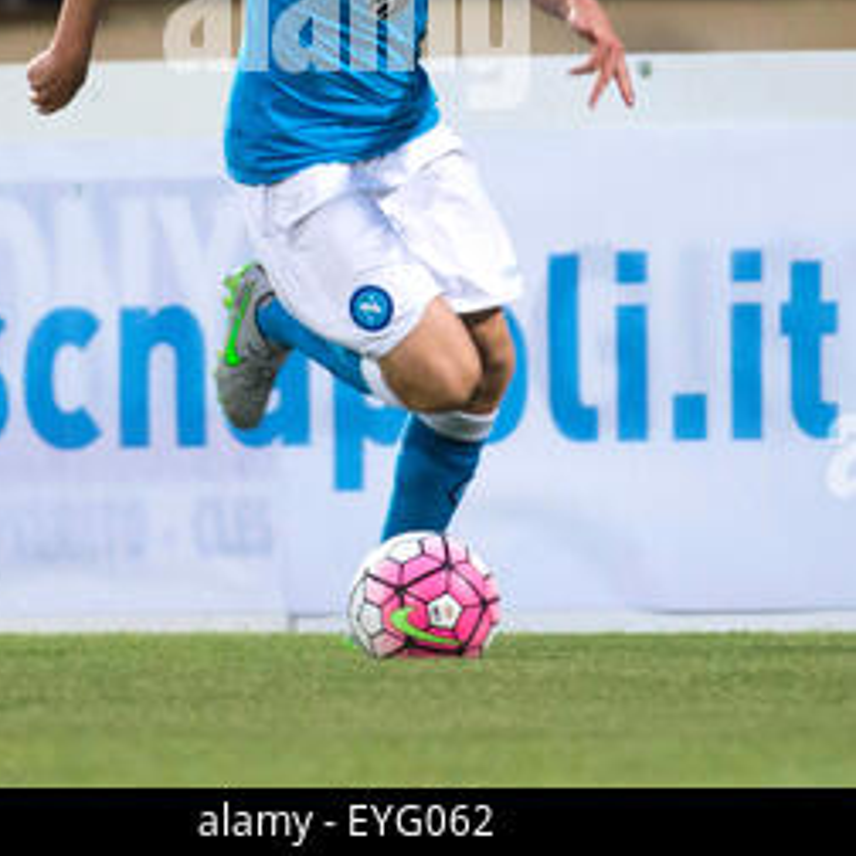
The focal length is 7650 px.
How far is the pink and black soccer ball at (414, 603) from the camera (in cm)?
1453.1
